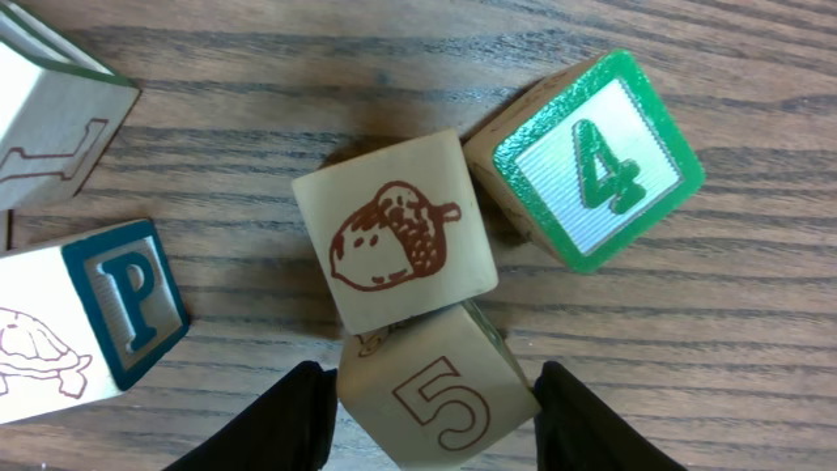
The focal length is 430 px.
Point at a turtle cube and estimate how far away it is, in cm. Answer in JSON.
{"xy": [94, 322], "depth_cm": 7.6}
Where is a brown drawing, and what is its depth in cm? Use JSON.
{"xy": [387, 240], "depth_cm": 7.4}
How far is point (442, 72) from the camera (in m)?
0.10
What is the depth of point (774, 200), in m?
0.11
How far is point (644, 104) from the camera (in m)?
0.07
